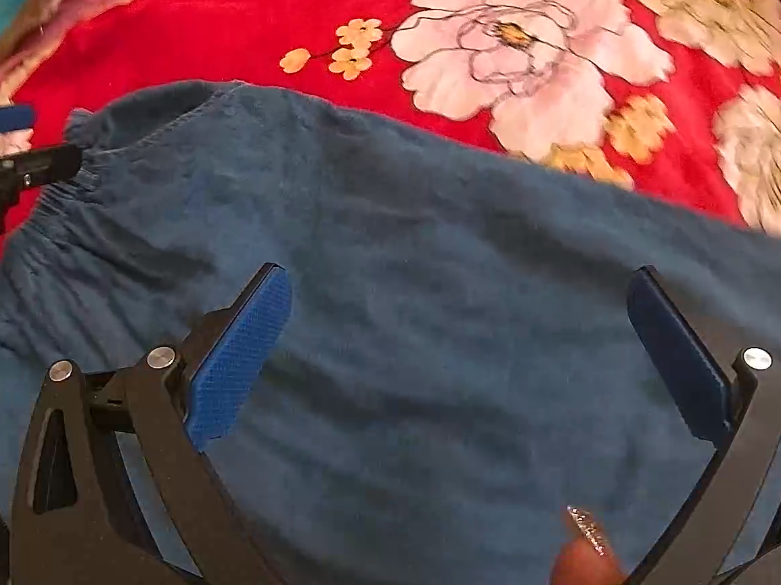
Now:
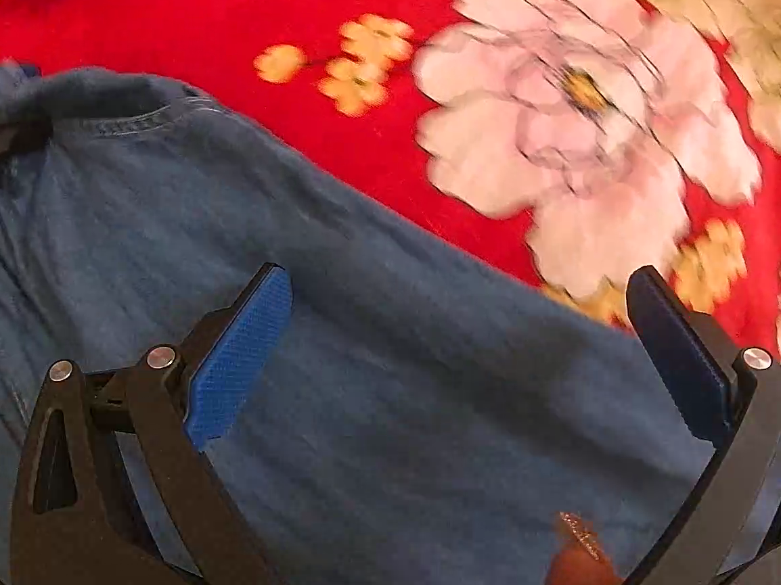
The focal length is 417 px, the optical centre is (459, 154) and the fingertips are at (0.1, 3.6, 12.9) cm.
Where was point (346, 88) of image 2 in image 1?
[346, 65]
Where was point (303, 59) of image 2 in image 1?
[309, 55]
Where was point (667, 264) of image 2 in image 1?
[600, 128]
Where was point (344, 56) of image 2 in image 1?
[341, 47]
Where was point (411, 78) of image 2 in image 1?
[391, 51]
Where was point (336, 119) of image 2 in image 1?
[343, 83]
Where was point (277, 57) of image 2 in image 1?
[291, 57]
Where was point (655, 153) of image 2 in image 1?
[575, 62]
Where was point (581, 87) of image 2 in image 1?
[511, 32]
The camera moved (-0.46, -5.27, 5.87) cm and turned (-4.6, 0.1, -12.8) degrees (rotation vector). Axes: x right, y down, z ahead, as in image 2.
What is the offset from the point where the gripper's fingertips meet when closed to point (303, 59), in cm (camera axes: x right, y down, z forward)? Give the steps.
In image 1: (309, 55)
Lens distortion: too large to triangulate
Depth by eye ≈ 15.5 cm
Right of the camera ≈ -6.2 cm
Down from the camera ≈ -3.8 cm
Offset = (right, down, depth) - fingertips = (-6.2, -3.8, 15.5) - (0.1, 3.6, 12.9) = (-6.3, -7.4, 2.6) cm
Would closing now pinch that exact spot? no
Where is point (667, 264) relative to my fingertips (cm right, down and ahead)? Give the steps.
In image 1: (600, 128)
Lens distortion: too large to triangulate
Depth by eye ≈ 13.6 cm
Right of the camera ≈ 7.6 cm
Down from the camera ≈ 4.0 cm
Offset = (right, down, depth) - fingertips = (7.6, 4.0, 13.6) - (0.1, 3.6, 12.9) = (7.5, 0.4, 0.7) cm
Would closing now pinch that exact spot? no
